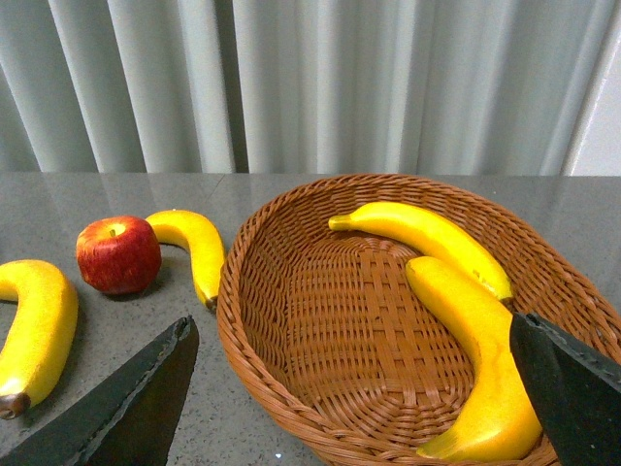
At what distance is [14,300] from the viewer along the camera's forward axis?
1.110 ft

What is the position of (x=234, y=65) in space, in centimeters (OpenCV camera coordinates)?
(-11.5, -25.7, 57.3)

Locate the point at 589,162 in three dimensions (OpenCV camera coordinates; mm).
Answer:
(448, -121, 617)

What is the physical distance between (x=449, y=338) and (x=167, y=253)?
0.299m

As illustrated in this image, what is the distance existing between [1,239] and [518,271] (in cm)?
56.0

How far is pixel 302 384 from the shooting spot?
0.850ft

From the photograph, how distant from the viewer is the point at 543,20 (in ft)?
1.788

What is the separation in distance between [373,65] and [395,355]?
469mm

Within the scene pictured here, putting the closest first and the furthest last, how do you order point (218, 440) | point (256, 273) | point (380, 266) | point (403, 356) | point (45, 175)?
1. point (218, 440)
2. point (403, 356)
3. point (256, 273)
4. point (380, 266)
5. point (45, 175)

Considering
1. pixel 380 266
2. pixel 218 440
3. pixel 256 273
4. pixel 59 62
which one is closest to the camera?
pixel 218 440

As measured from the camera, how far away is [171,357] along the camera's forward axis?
8.3 cm

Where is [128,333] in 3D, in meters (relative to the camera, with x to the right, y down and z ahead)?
(-0.151, 0.079, 0.317)

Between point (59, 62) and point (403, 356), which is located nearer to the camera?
point (403, 356)

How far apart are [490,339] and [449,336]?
53mm

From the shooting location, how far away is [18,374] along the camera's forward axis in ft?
0.796

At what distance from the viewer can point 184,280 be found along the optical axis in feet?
1.251

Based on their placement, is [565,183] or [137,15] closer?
[137,15]

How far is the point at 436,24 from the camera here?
56.2 cm

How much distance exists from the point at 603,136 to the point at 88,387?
0.739 m

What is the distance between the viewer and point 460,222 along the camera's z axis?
39.4cm

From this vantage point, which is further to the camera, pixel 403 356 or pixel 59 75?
pixel 59 75

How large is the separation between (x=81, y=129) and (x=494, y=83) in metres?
0.664

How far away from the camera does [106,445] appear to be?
0.062m
